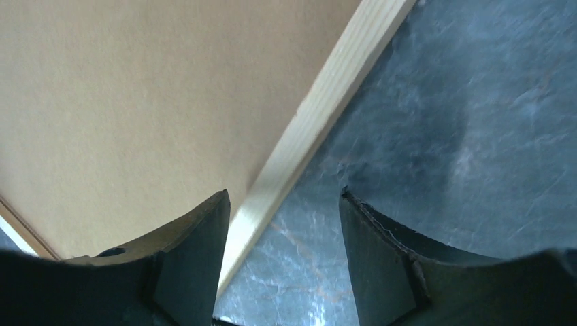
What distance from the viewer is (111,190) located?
0.744 ft

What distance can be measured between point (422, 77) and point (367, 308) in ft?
0.318

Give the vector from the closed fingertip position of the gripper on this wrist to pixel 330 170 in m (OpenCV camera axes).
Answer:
(0.024, -0.013, 0.005)

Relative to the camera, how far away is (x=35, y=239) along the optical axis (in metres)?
0.280

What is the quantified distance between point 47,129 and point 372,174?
0.857 ft

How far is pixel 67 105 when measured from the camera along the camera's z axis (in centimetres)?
22.5

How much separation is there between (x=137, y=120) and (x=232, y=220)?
9.6 cm

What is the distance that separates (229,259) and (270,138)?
0.085m

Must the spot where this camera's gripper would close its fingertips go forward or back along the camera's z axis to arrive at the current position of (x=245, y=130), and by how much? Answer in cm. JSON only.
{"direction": "forward", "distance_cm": 1.9}

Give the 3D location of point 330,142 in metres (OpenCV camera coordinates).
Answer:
(0.022, -0.011, 0.151)

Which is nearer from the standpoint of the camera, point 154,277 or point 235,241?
point 154,277

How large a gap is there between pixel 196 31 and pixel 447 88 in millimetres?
134

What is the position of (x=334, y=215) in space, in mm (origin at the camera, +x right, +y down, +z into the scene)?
(26, 28, 160)

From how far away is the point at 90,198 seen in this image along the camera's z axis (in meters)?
0.239

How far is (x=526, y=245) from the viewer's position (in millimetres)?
127

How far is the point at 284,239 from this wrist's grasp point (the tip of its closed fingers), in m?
0.039

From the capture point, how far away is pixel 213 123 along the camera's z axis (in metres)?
0.176

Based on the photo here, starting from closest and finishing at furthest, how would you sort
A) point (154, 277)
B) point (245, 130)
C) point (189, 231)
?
1. point (154, 277)
2. point (189, 231)
3. point (245, 130)

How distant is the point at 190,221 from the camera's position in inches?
3.93

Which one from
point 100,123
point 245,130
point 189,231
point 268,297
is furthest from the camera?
point 100,123

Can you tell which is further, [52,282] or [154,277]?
[154,277]

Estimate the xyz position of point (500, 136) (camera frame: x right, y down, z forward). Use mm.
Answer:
(89, -11, 122)

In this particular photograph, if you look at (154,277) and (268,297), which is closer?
(154,277)

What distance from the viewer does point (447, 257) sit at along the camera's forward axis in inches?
2.64

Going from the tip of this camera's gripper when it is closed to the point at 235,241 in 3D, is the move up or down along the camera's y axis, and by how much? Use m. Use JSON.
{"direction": "down", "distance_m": 0.032}

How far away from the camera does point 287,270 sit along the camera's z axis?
0.591ft
